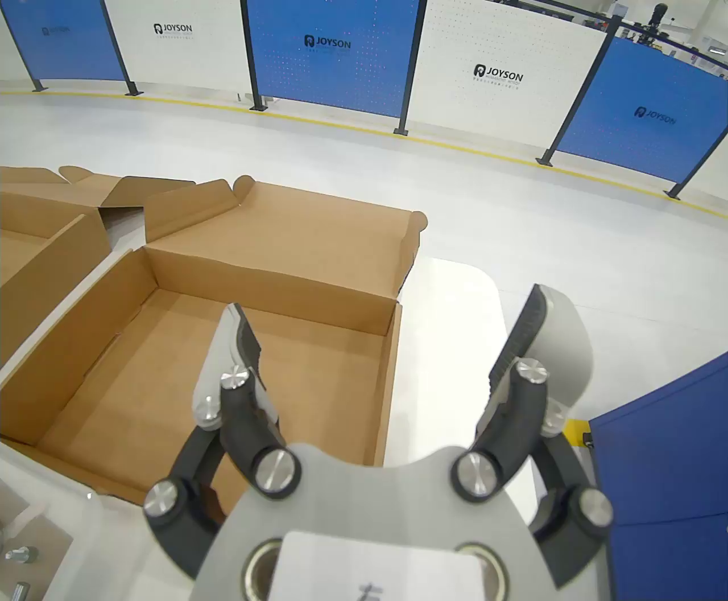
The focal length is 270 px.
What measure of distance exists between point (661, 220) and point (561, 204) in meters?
1.022

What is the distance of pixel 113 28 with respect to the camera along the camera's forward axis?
2267 millimetres

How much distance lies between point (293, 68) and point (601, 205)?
3109 millimetres

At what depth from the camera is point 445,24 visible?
207.8 cm

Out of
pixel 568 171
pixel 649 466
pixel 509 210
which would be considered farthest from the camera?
pixel 568 171

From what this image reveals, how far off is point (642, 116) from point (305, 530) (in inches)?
140.11

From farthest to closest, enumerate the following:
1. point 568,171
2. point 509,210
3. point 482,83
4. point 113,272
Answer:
point 568,171
point 482,83
point 509,210
point 113,272

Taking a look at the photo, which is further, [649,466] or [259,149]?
[259,149]

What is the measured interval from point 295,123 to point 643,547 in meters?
3.440

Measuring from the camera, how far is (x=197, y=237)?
342 millimetres

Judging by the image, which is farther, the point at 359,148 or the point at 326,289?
the point at 359,148

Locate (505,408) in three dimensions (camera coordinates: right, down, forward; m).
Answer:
(0.036, 0.033, 0.075)

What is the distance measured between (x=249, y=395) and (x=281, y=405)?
0.722 ft

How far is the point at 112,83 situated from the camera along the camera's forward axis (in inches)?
105.90

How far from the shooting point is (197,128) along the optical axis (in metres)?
2.345

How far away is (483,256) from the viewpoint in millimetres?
1686

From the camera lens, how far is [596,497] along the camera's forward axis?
6.4 centimetres

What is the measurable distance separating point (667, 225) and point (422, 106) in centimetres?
247.6

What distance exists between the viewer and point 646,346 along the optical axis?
136.4 cm

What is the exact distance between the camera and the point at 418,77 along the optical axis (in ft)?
7.898

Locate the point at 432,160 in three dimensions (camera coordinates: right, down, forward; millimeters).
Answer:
(519, -1166, 2487)

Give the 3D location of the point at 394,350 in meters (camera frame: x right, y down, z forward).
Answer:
(0.018, 0.060, 0.260)

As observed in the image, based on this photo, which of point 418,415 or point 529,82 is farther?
point 529,82
